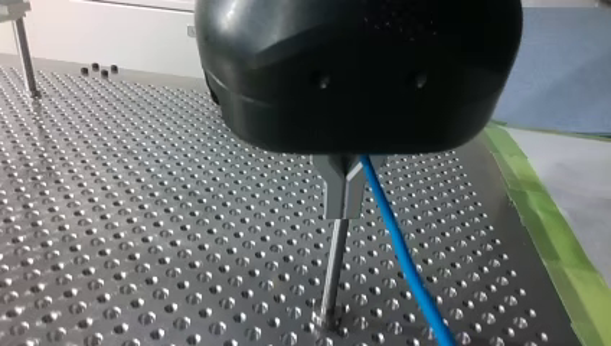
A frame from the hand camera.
camera depth of the spot at pixel (571, 23) ... 92.4 cm
the spot at pixel (169, 225) to the spot at pixel (229, 286) depth separation ... 4.9 cm
the spot at pixel (525, 309) z-depth ... 28.5 cm
camera-to-spot at pixel (149, 20) distance ... 107.3 cm
camera proximity the spot at pixel (121, 19) vs the spot at pixel (322, 315) ... the spot at pixel (322, 315)
